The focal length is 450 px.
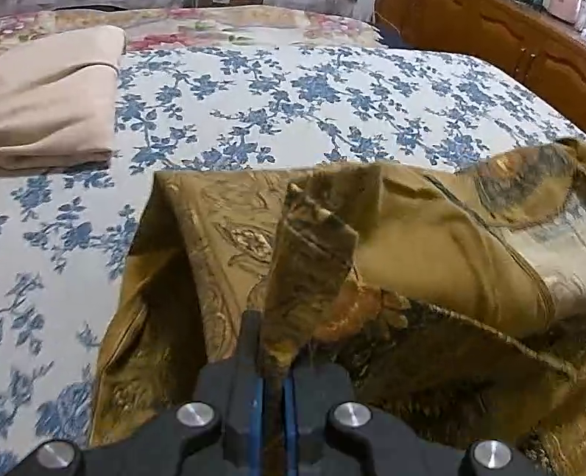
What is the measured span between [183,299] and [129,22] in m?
1.332

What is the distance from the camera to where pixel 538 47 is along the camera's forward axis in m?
1.398

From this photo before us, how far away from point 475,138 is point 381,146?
12.7 centimetres

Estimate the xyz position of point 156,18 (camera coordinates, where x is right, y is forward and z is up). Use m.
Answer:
(-0.441, 1.294, 0.706)

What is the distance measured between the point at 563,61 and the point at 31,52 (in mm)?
1609

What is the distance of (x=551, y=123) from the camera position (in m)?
0.522

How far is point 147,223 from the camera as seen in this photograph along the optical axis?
9.26 inches

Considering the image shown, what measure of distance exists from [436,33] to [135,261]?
209.1 centimetres

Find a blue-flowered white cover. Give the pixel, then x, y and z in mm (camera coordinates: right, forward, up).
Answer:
[280,101], at (-12, 423, 132)

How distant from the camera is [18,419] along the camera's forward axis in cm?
16.7

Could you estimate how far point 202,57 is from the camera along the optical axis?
1.550 feet

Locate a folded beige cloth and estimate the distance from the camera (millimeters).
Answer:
(37,116), 286 millimeters

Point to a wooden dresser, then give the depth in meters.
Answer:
(537,57), 1.413 meters

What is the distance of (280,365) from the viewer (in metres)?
0.097

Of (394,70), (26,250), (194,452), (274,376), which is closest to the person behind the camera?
(194,452)

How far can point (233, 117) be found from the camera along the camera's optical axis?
38.7 cm

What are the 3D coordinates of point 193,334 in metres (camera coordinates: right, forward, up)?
(-0.046, 0.204, -0.045)

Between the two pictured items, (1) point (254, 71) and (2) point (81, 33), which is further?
(1) point (254, 71)

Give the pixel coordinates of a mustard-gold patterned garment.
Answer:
(464,248)

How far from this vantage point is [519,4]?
1.549m

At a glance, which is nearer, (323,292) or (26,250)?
(323,292)
